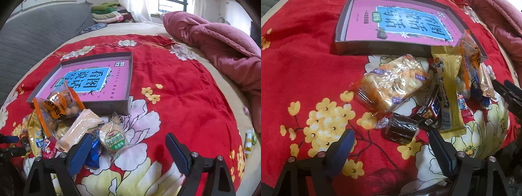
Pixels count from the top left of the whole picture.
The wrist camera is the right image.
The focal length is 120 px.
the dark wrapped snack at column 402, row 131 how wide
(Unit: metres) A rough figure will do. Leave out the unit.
0.03

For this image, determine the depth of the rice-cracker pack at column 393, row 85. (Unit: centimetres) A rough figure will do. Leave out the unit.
12

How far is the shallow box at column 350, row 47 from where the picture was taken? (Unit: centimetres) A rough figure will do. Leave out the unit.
14

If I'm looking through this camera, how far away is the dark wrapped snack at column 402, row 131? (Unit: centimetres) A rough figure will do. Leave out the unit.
11

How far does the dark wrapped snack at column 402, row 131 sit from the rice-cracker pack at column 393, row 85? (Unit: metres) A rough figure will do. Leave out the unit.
0.05

